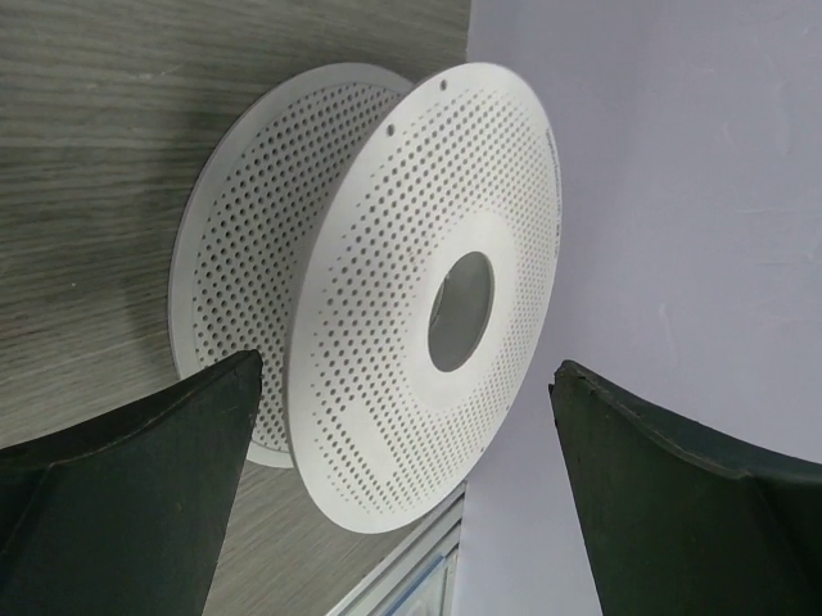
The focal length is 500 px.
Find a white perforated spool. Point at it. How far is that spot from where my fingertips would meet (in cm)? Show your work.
Where the fingertips would meet: pixel (403, 368), depth ≈ 14.9 cm
White perforated spool: pixel (455, 176), depth ≈ 17.7 cm
Forward = object depth - fingertip depth = 17.7 - 14.9 = 2.8 cm
Right of the fingertips ≈ 1.8 cm
Down from the fingertips ≈ -6.4 cm
Straight-line distance = √(forward² + right² + down²) = √(2.8² + 1.8² + (-6.4)²) = 7.2 cm
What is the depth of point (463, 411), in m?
0.24
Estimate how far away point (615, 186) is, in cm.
30.2
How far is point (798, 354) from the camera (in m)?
0.27
